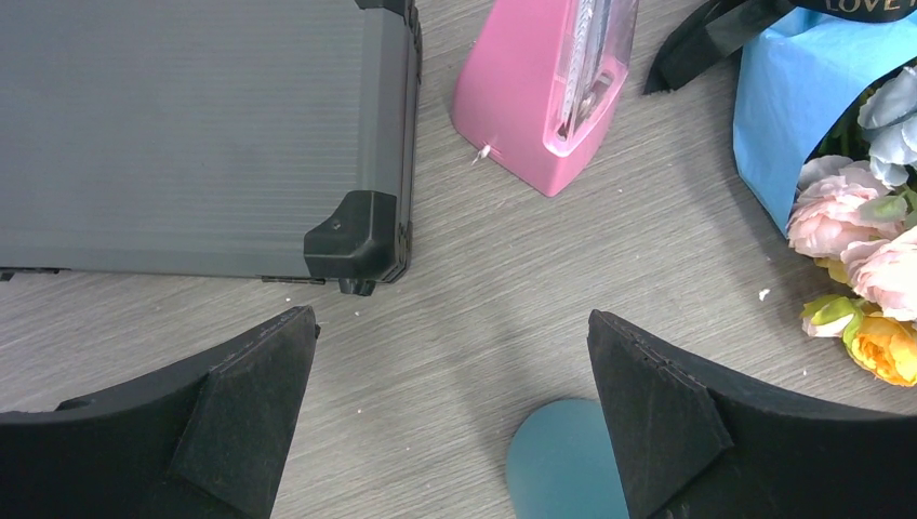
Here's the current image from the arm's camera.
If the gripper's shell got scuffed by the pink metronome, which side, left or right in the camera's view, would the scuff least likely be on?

left

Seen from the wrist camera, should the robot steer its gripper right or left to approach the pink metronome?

right

